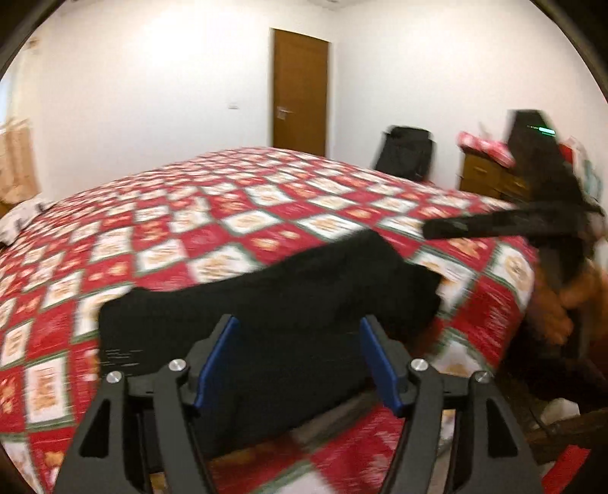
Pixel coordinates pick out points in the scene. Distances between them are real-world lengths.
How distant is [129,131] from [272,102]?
156.2 cm

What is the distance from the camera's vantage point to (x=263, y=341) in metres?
0.167

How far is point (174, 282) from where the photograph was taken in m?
0.270

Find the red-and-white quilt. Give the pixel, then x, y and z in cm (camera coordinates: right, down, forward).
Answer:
[236,220], at (-11.2, -7.1, 41.5)

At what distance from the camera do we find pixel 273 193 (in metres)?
0.553

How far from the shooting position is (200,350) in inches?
3.30

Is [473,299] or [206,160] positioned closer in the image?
[473,299]

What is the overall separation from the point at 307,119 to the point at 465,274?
2.862 metres

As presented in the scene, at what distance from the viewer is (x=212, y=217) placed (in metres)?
0.436

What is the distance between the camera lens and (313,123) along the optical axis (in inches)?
101.14

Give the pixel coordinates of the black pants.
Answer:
(274,300)

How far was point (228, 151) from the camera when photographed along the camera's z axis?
1335 mm

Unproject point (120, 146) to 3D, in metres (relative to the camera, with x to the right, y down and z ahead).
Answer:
(-1.596, -1.027, 1.464)

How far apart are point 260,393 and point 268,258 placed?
0.189 meters

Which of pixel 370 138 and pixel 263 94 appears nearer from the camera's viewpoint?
pixel 263 94

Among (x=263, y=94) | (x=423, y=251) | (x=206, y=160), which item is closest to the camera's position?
(x=423, y=251)

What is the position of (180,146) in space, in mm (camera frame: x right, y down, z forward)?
(-1125, -1090, 1849)

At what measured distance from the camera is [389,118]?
2048 mm

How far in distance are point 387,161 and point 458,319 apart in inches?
90.58
